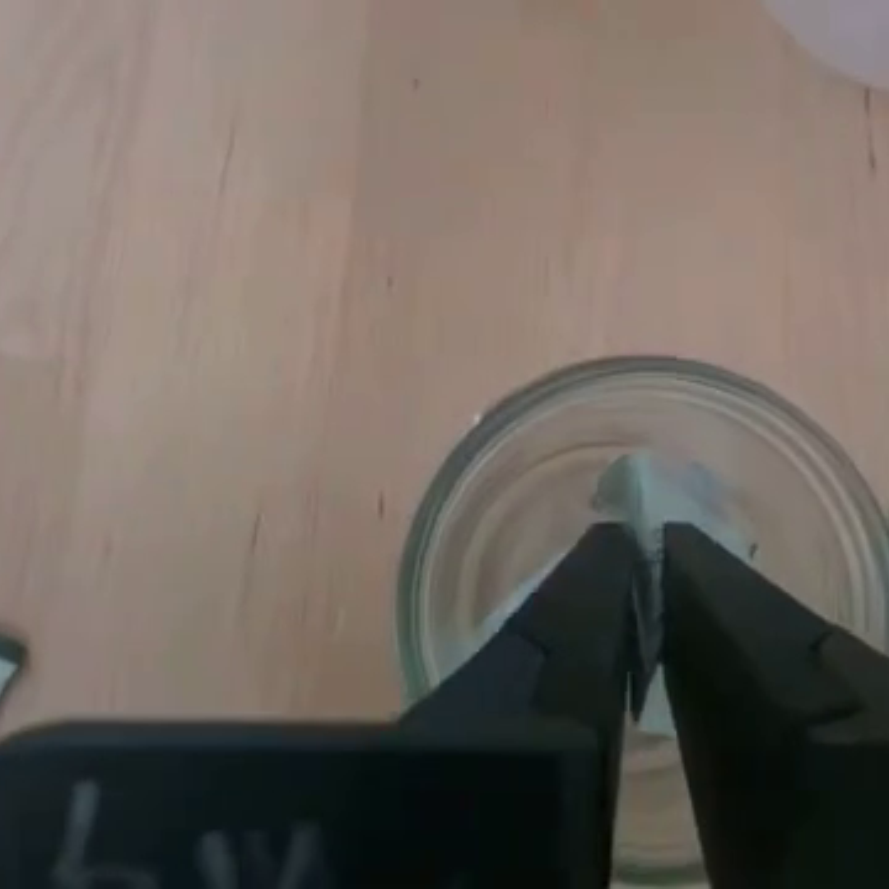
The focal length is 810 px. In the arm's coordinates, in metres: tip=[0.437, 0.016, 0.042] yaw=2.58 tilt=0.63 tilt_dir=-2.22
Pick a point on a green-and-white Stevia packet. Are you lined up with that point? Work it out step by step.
Green-and-white Stevia packet: at (635, 505)
Going straight down, the gripper lands at: (597, 601)
Offset right in the picture ≈ 0.001 m
Offset up in the picture ≈ 0.010 m
Picture right, in the arm's axes = (cos(yaw), sin(yaw)) = (cos(2.58), sin(2.58)) = (-0.846, 0.533)
Picture up, in the arm's axes = (-sin(yaw), cos(yaw)) = (-0.533, -0.846)
Move = offset right * picture right + offset up * picture up = 0.001 * (-0.846, 0.533) + 0.010 * (-0.533, -0.846) = (-0.006, -0.008) m
Goal = tip + move = (0.437, 0.016) + (-0.006, -0.008) = (0.431, 0.008) m
Length of the move = sqrt((-0.006)^2 + (-0.008)^2) = 0.010 m
Lined up (within 0.02 m)? 0.010 < 0.02, so yes
